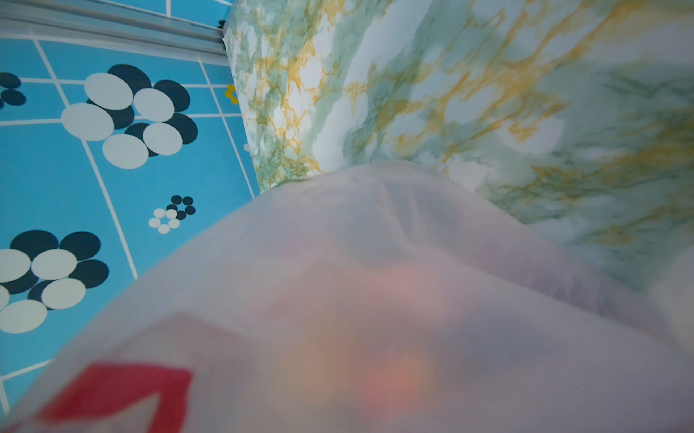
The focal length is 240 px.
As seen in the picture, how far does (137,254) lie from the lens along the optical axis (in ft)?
1.159

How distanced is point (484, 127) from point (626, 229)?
7.3cm

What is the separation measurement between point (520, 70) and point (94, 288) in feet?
1.673

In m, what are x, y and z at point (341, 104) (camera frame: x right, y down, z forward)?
(-0.021, -0.086, 0.208)

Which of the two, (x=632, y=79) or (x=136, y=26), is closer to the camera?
(x=632, y=79)

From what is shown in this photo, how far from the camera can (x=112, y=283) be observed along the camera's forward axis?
1.100ft

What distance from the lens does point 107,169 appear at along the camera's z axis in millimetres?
336

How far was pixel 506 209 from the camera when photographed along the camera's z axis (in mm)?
132

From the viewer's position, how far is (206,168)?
41.5 centimetres

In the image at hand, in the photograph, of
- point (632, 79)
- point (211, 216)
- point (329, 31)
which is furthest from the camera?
point (211, 216)

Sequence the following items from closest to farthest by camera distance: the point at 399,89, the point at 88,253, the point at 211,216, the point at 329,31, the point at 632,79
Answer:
the point at 632,79 < the point at 399,89 < the point at 329,31 < the point at 88,253 < the point at 211,216

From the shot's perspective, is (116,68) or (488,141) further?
(116,68)

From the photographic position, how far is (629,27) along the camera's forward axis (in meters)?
0.089

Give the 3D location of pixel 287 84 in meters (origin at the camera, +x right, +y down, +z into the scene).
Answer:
(-0.086, -0.129, 0.262)

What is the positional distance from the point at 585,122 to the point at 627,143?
16mm

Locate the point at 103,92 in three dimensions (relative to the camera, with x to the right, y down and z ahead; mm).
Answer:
(-365, -153, 336)

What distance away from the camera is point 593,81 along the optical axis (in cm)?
9.8

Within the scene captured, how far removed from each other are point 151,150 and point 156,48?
0.146m

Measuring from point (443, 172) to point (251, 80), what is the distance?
302 millimetres

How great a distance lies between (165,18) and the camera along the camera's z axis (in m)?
0.356

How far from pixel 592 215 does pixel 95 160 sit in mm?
523

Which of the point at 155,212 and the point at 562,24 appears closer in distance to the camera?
the point at 562,24

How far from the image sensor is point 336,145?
0.225m
